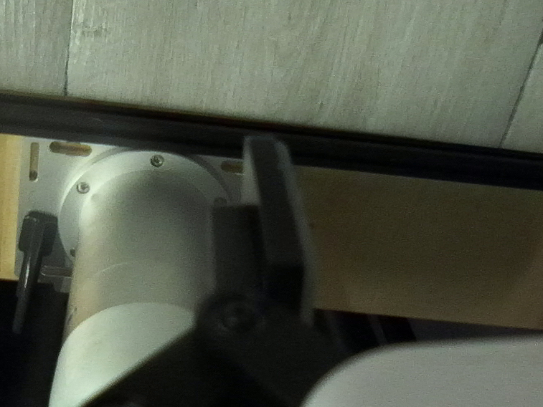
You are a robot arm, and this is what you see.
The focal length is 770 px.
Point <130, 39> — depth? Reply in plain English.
Seen from the camera, point <130, 39> lies at a depth of 48.5 centimetres.
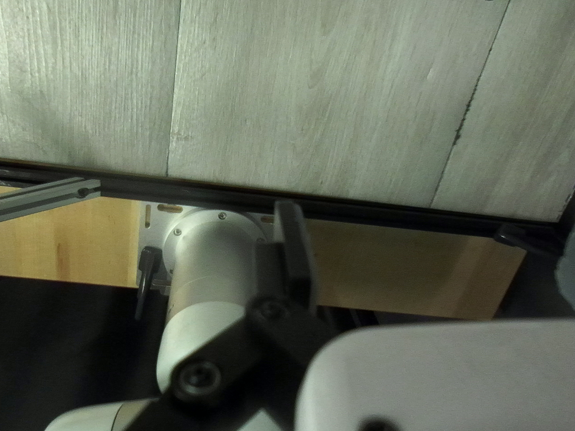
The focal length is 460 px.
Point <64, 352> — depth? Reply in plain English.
Seen from the camera, point <64, 352> lies at a depth of 71.7 centimetres.
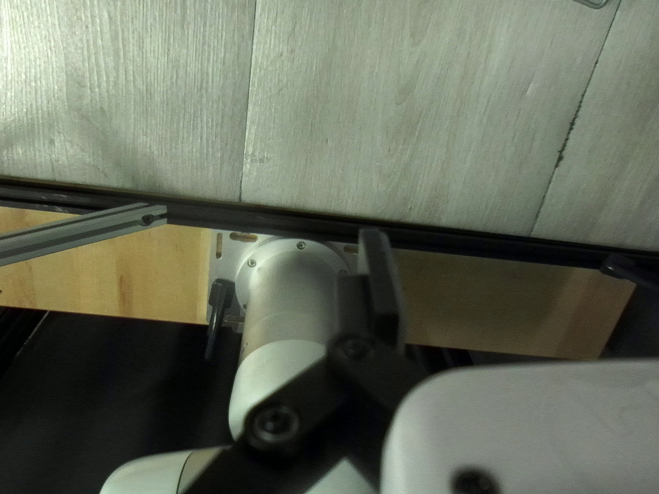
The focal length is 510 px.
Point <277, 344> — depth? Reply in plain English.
Seen from the camera, point <277, 344> lies at a depth of 39.2 centimetres.
